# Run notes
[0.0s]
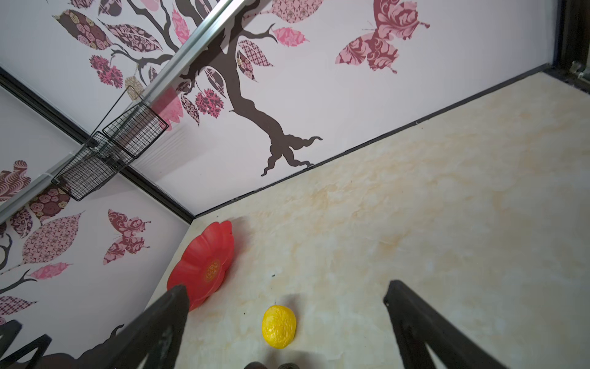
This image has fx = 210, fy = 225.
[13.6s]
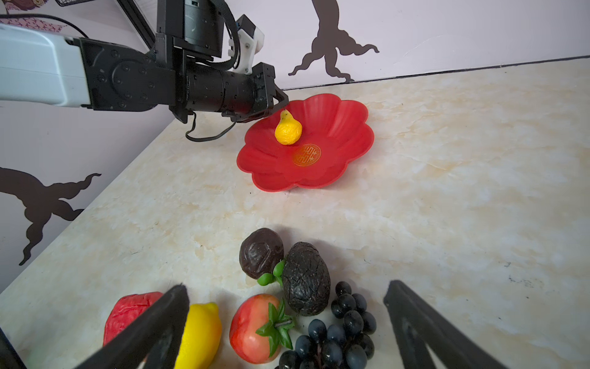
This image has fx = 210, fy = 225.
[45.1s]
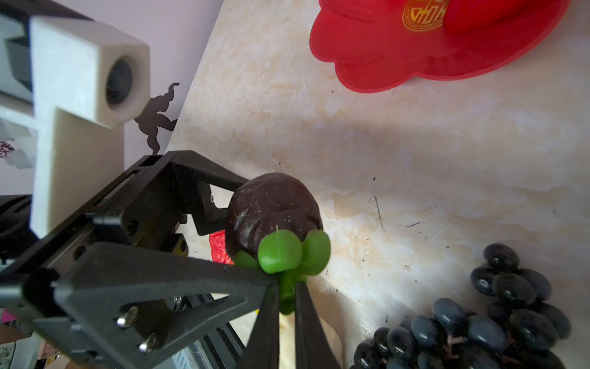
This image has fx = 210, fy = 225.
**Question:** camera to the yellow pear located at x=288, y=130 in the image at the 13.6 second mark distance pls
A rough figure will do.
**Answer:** 42 cm

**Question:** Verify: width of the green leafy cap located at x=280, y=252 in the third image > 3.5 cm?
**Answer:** no

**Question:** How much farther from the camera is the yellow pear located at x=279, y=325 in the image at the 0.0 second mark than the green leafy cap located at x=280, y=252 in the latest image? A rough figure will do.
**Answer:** 23 cm

